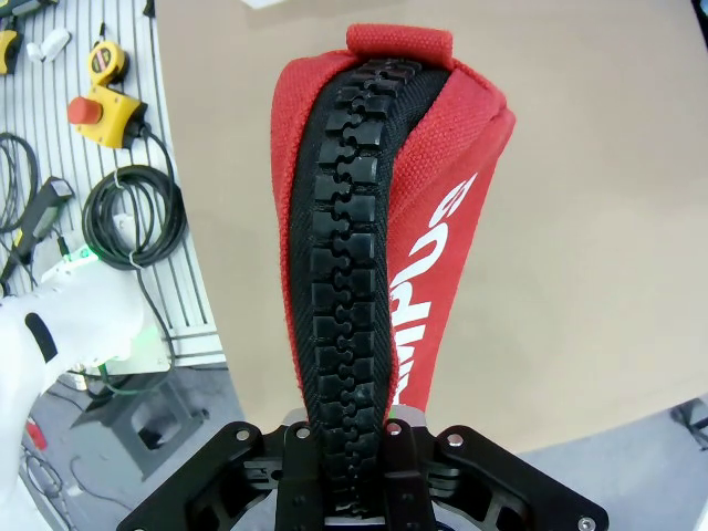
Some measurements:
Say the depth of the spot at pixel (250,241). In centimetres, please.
37.0 centimetres.
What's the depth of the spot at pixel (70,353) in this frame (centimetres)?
38.7 centimetres.
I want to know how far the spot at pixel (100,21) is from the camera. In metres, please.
0.452 metres.
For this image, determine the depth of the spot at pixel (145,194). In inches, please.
19.2 inches.
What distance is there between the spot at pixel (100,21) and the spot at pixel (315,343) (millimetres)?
681 millimetres.
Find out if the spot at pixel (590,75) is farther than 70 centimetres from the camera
No.
